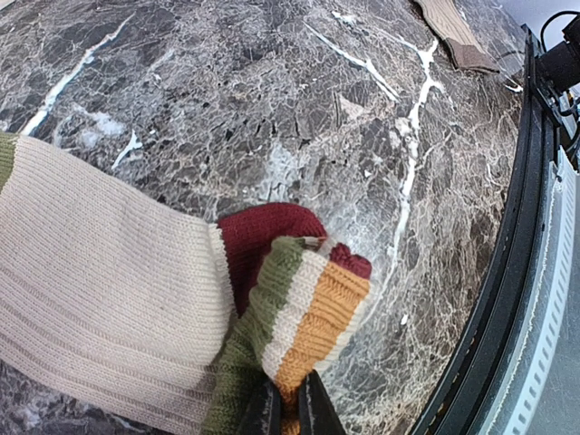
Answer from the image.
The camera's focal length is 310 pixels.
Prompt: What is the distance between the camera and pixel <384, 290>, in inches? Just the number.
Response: 5.2

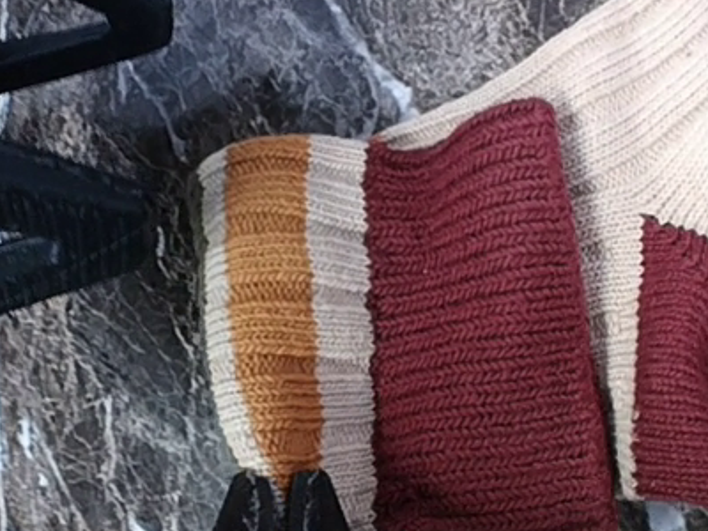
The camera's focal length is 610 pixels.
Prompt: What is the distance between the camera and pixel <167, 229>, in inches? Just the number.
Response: 6.1

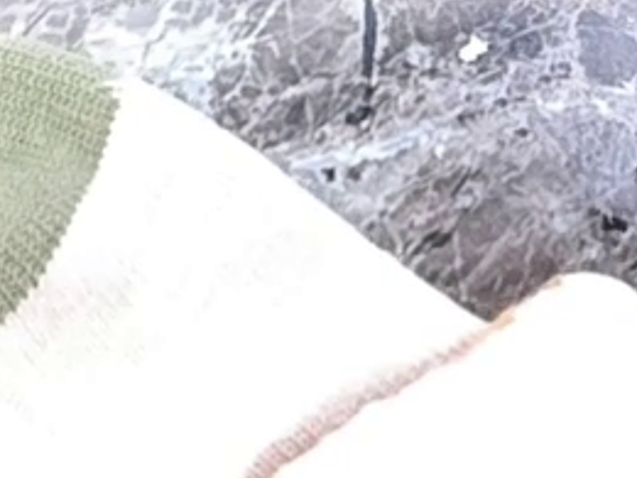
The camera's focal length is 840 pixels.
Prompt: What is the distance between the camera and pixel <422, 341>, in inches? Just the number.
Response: 4.5

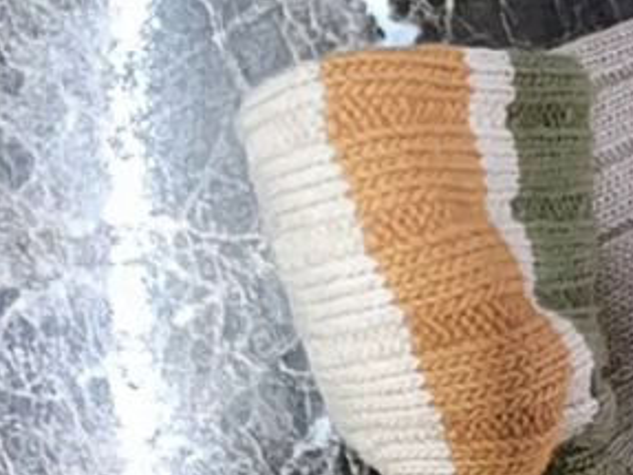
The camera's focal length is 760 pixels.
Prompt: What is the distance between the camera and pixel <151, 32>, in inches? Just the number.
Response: 4.4

